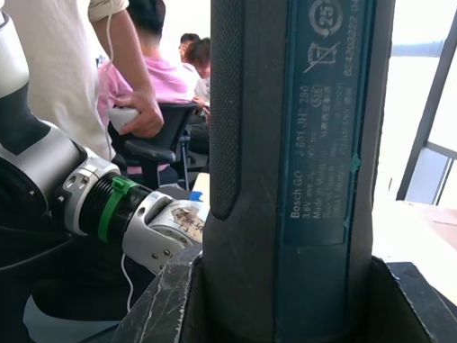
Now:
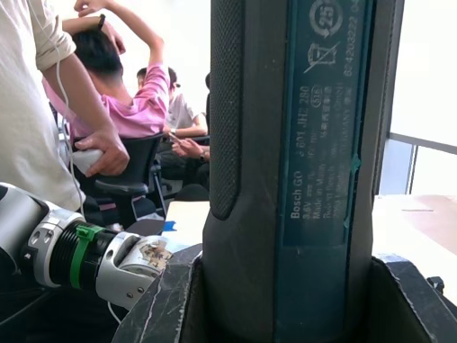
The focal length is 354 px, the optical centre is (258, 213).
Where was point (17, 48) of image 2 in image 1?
out of view
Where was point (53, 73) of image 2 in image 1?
[103, 25]
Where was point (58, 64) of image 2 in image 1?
[110, 17]
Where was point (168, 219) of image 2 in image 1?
[195, 189]
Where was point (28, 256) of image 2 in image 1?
[61, 199]
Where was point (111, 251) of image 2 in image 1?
[142, 208]
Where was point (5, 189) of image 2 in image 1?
[48, 128]
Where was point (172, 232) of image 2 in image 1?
[198, 203]
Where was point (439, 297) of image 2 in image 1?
on the gripper
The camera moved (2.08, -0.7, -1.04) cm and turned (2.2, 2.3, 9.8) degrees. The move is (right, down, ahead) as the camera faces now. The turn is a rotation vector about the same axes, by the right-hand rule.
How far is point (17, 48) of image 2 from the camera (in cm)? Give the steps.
Same point in image 1: out of view, so can't triangulate
Depth ≈ 62.6 cm
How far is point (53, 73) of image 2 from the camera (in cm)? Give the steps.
Same point in image 1: (103, 25)
Lens distortion: too large to triangulate
Depth ≈ 80.3 cm
